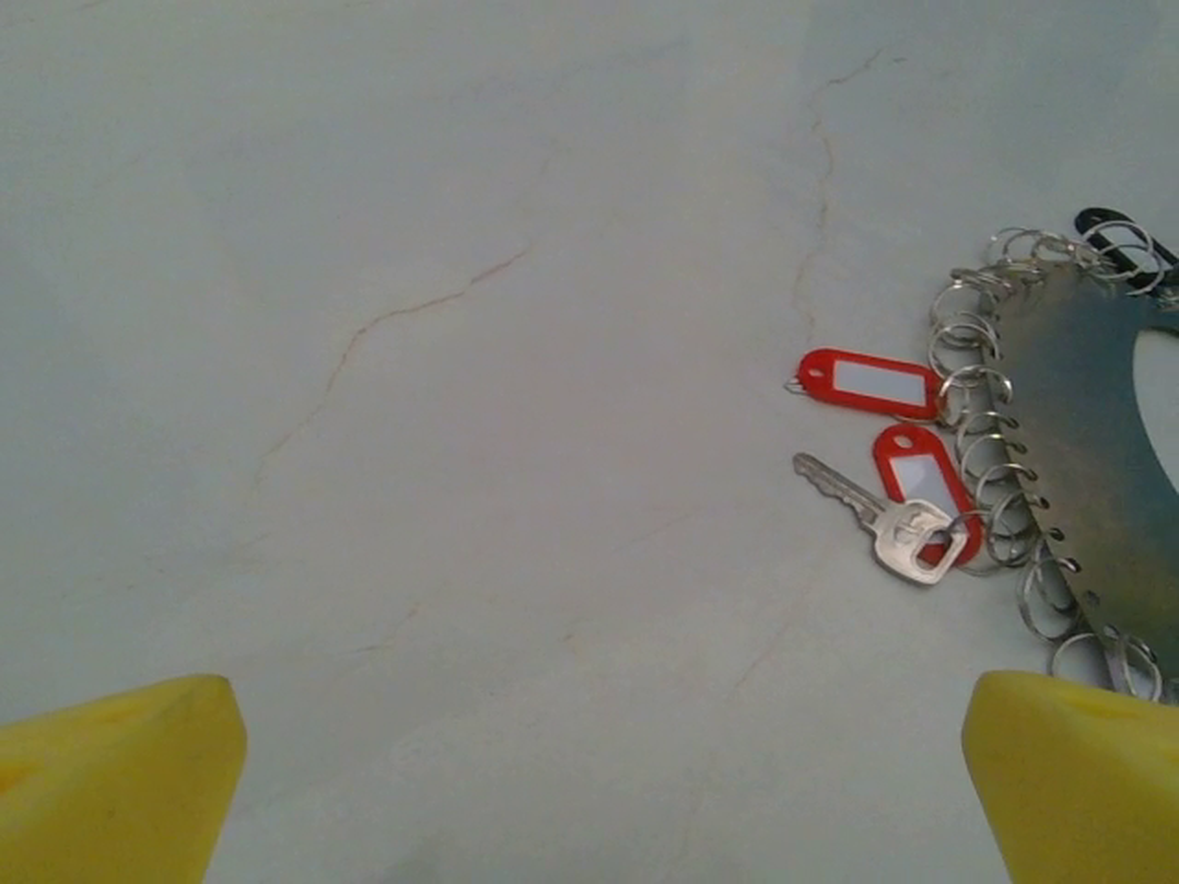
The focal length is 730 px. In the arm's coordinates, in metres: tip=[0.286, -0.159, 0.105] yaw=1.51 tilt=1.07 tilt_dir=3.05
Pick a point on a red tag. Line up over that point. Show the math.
Red tag: pixel (922, 483)
Where the gripper would land: (583, 821)
Gap right in the picture ≈ 0.104 m
Gap up in the picture ≈ 0.092 m
Picture right, in the arm's axes = (cos(yaw), sin(yaw)) = (cos(1.51), sin(1.51)) = (0.061, 0.998)
Picture up, in the arm's axes = (-sin(yaw), cos(yaw)) = (-0.998, 0.061)
Move = gap right × picture right + gap up × picture up = 0.104 × (0.061, 0.998) + 0.092 × (-0.998, 0.061) = (-0.085, 0.109) m
Target = tip + move = (0.286, -0.159) + (-0.085, 0.109) = (0.201, -0.050) m
Distance to move = √((-0.085)² + 0.109²) = 0.138 m
Lined up before the move (within 0.02 m)? 0.138 ≥ 0.02, so no
